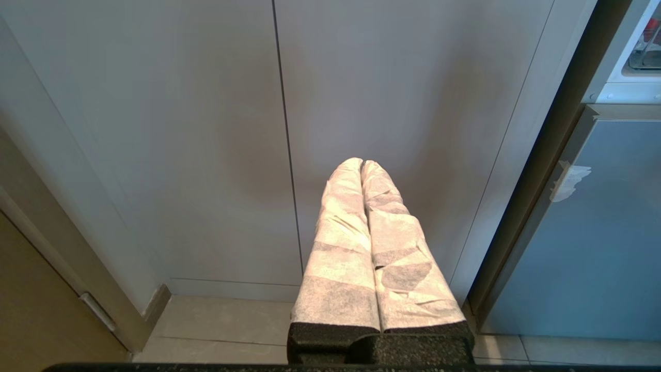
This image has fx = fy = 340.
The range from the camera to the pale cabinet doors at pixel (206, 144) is 77 cm.
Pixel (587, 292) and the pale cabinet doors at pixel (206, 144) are 106 cm apart.
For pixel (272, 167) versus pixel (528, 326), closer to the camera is pixel (272, 167).
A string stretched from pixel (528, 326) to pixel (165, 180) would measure 115 cm.
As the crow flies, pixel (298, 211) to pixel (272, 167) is 15 cm.
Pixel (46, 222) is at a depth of 71 cm.
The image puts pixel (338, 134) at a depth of 73 cm.
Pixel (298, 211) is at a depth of 89 cm.
